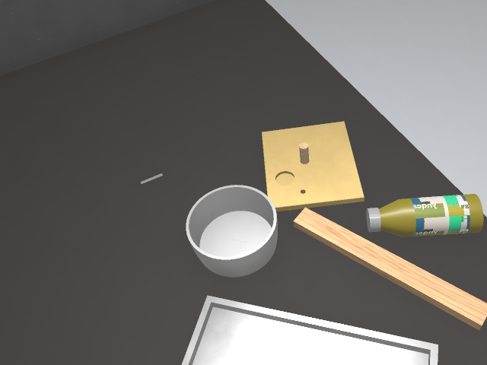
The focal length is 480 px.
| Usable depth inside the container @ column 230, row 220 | 47mm |
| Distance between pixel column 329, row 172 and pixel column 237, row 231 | 157mm |
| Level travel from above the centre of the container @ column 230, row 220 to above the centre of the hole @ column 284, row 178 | 119mm |
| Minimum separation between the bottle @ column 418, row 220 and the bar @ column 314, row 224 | 10mm |
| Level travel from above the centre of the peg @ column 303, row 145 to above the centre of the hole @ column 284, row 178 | 43mm |
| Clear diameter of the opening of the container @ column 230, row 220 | 108mm |
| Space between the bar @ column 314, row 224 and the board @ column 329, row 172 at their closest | 8mm |
